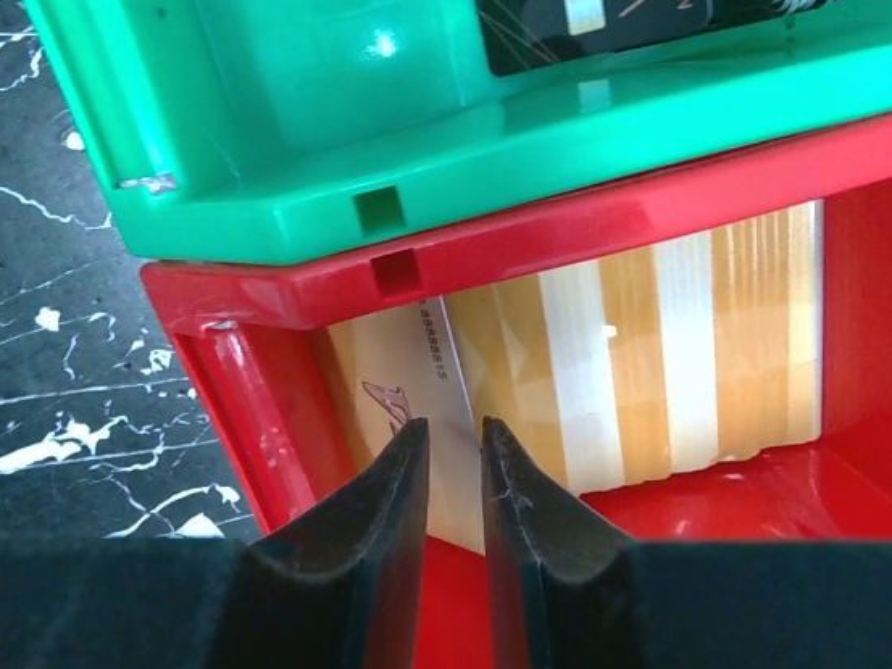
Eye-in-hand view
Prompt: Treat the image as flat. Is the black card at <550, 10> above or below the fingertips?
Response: Above.

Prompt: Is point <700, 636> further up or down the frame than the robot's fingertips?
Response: Down.

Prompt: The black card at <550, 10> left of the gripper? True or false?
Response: False.

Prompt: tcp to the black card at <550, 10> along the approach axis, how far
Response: 0.072 m.

